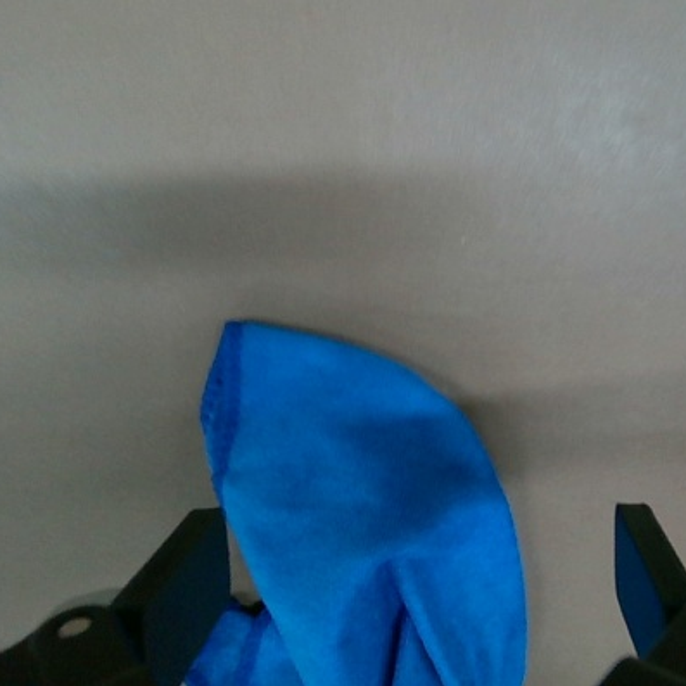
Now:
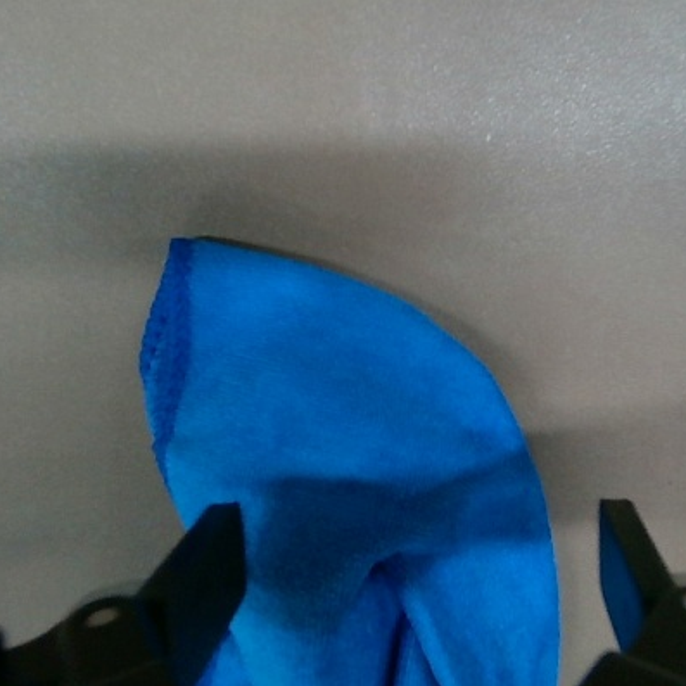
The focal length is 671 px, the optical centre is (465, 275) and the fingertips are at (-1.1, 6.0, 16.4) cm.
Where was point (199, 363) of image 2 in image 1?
[247, 415]
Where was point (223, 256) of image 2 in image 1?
[265, 335]
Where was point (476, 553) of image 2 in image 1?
[458, 558]
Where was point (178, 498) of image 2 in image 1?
[232, 518]
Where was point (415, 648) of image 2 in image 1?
[412, 631]
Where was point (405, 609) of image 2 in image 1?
[404, 600]
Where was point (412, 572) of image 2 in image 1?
[409, 572]
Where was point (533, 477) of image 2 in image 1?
[501, 499]
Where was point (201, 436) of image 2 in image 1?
[249, 470]
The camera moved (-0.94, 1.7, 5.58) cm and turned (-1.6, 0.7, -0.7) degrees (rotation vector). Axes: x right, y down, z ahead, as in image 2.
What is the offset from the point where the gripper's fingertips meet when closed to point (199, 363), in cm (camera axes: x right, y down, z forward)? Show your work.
Same point in image 1: (247, 415)
Lens distortion: small
With the camera's turn undone = (247, 415) rotated by (1.6, -0.7, 0.7) degrees = (238, 393)
Shift in x = 238 - 199 = 39 px
Pixels from centre = 238 - 465 = -227 px
Depth = (focal length × move right - pixels from centre × move ahead) / shift = (671 × (-0.94) - (-227) × 5.58) / 39 = (-630.74 - (-1266.66)) / 39 = 635.92 / 39 = 16.3 cm
Right of the camera = (x - centre x) × depth / focal length = (199 - 465) × 16.3 / 671 = -6.5 cm
Down from the camera = (y - centre y) × depth / focal length = (363 - 275) × 16.3 / 671 = 2.1 cm
From the fingertips = (right, down, depth) - fingertips = (-6.5, 2.1, 16.3) - (-1.1, 6.0, 16.4) = (-5.4, -3.9, -0.1) cm
Is that point where the fingertips would close? no
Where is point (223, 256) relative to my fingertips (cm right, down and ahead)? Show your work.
Same point in image 1: (265, 335)
Lens distortion: small
With the camera's turn undone = (265, 335) rotated by (1.6, -0.7, 0.7) degrees = (256, 314)
Shift in y = 314 - 256 = 58 px
Pixels from centre = 314 - 275 = 39 px
Depth = (focal length × move down - pixels from centre × move ahead) / shift = (671 × 1.7 - 39 × 5.58) / 58 = (1140.7 - 217.62) / 58 = 923.08 / 58 = 15.9 cm
Right of the camera = (x - centre x) × depth / focal length = (223 - 465) × 15.9 / 671 = -5.7 cm
Down from the camera = (y - centre y) × depth / focal length = (256 - 275) × 15.9 / 671 = -0.5 cm
From the fingertips = (right, down, depth) - fingertips = (-5.7, -0.5, 15.9) - (-1.1, 6.0, 16.4) = (-4.6, -6.5, -0.5) cm
Is that point where the fingertips would close? no
